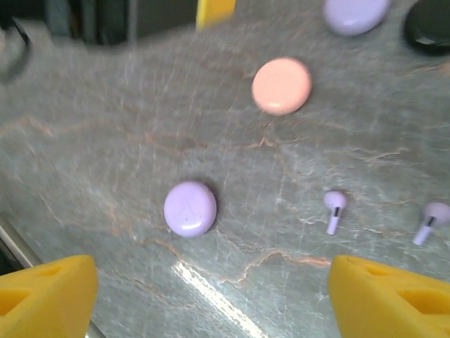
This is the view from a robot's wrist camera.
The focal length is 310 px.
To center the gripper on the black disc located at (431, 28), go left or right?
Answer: right
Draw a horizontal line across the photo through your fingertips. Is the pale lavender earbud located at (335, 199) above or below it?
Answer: above
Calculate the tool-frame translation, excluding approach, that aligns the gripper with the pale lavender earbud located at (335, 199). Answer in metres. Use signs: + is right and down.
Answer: (0.093, 0.060)
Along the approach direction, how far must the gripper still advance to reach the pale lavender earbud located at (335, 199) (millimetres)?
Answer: 124
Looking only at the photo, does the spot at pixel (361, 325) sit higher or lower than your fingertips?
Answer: lower
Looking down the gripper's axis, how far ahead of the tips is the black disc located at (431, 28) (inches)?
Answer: 6.7
